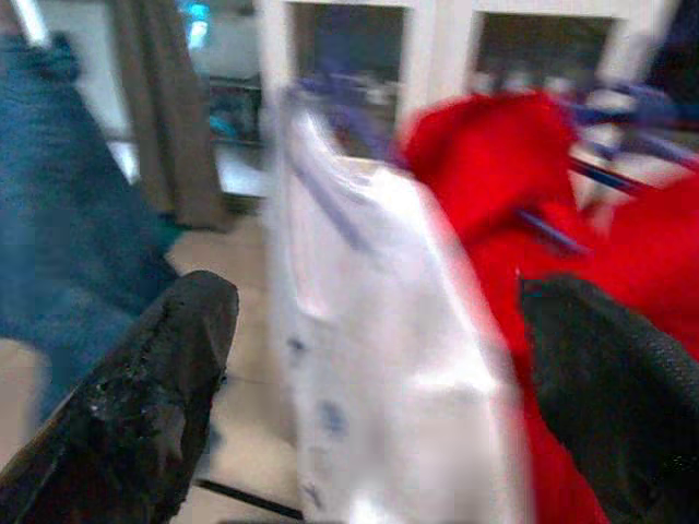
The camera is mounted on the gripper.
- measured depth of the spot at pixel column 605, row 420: 72 mm
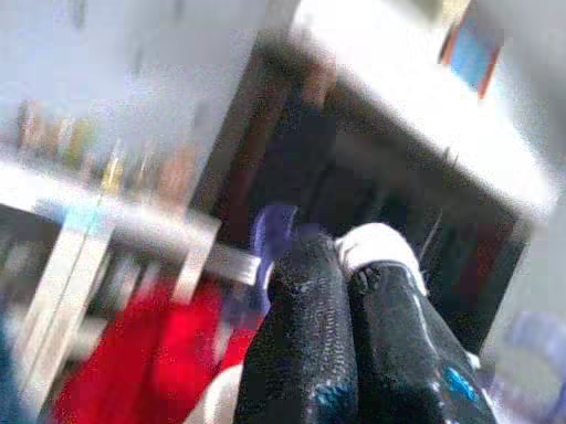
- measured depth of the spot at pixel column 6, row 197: 1074 mm
